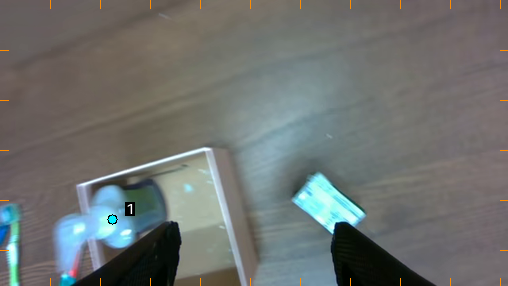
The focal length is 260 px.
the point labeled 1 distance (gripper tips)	11.3 inches
